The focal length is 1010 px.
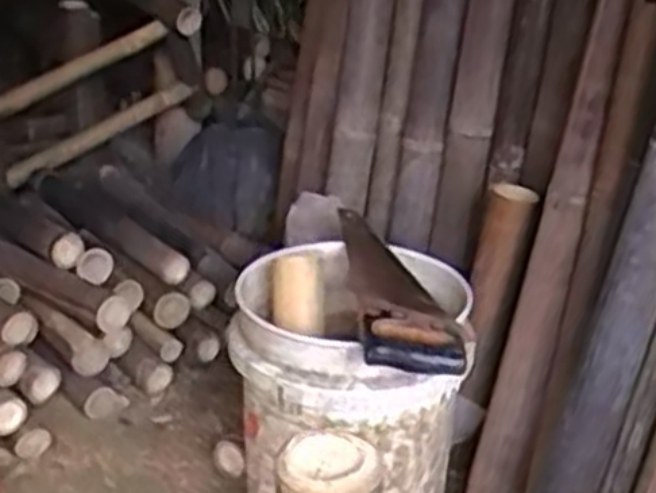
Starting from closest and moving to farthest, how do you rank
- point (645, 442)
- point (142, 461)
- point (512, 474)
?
point (645, 442) < point (512, 474) < point (142, 461)

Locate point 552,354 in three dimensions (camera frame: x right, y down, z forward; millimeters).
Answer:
(281, 135, 1258)

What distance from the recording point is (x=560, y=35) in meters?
1.382

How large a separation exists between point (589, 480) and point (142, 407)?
33.06 inches

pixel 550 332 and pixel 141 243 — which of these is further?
pixel 141 243

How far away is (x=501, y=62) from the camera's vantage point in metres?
1.468

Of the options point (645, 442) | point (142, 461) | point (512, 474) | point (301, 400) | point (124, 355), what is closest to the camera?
point (645, 442)

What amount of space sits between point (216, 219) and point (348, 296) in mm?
669

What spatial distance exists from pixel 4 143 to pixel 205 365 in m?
0.940

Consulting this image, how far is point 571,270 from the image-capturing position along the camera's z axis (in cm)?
125.5

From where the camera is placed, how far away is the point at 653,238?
3.301ft

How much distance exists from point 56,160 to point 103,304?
969 millimetres

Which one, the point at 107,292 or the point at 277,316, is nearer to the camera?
the point at 277,316

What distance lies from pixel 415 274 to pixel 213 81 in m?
1.347

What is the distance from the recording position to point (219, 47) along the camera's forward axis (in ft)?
8.249

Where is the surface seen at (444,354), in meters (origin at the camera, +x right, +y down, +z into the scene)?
(0.125, 0.116, 1.079)

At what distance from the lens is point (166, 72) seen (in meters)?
2.520

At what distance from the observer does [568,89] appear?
4.374ft

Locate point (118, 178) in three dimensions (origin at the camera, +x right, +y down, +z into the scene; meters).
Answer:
(-0.421, -0.135, 2.033)

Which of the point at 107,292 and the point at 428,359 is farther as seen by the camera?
the point at 107,292

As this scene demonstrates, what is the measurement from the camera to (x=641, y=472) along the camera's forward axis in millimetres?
1027

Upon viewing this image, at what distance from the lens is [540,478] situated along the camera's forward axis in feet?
3.764

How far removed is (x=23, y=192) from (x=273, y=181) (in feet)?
1.587
